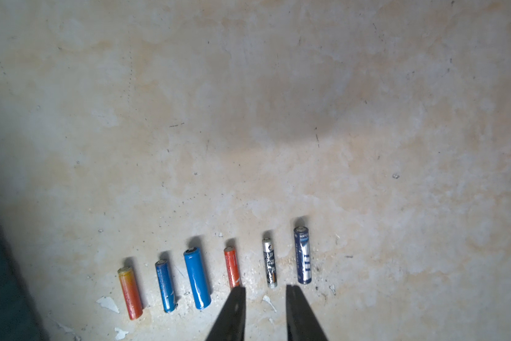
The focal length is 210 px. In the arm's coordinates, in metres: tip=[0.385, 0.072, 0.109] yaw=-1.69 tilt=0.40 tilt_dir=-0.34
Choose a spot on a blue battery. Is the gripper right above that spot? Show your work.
Blue battery: pixel (192, 255)
Going straight down, the gripper lands at: (248, 231)
Offset right in the image ≈ -0.049 m
Offset up in the image ≈ -0.015 m
Image right, in the arm's axes = (cos(yaw), sin(yaw)) = (cos(-1.69), sin(-1.69)) = (-0.119, -0.993)
Image up, in the arm's axes = (-sin(yaw), cos(yaw)) = (0.993, -0.119)
Move = offset right · image right + offset up · image up = -0.049 · (-0.119, -0.993) + (-0.015) · (0.993, -0.119) = (-0.009, 0.050) m
Target = tip + move = (0.385, 0.072) + (-0.009, 0.050) = (0.376, 0.122) m
Distance to move = √((-0.009)² + 0.050²) = 0.051 m
Lined up (within 0.02 m)? 0.051 ≥ 0.02, so no
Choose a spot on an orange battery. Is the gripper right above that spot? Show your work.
Orange battery: pixel (125, 272)
Going straight down, the gripper lands at: (248, 231)
Offset right in the image ≈ -0.105 m
Offset up in the image ≈ -0.028 m
Image right, in the arm's axes = (cos(yaw), sin(yaw)) = (cos(-1.69), sin(-1.69)) = (-0.119, -0.993)
Image up, in the arm's axes = (-sin(yaw), cos(yaw)) = (0.993, -0.119)
Move = offset right · image right + offset up · image up = -0.105 · (-0.119, -0.993) + (-0.028) · (0.993, -0.119) = (-0.015, 0.108) m
Target = tip + move = (0.385, 0.072) + (-0.015, 0.108) = (0.370, 0.180) m
Distance to move = √((-0.015)² + 0.108²) = 0.109 m
Lined up (within 0.02 m)? 0.109 ≥ 0.02, so no
